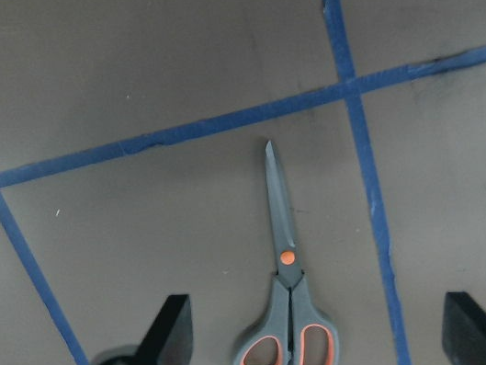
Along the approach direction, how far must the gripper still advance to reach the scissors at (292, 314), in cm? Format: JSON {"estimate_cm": 13.4}
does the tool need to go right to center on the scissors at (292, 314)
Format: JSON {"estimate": false}
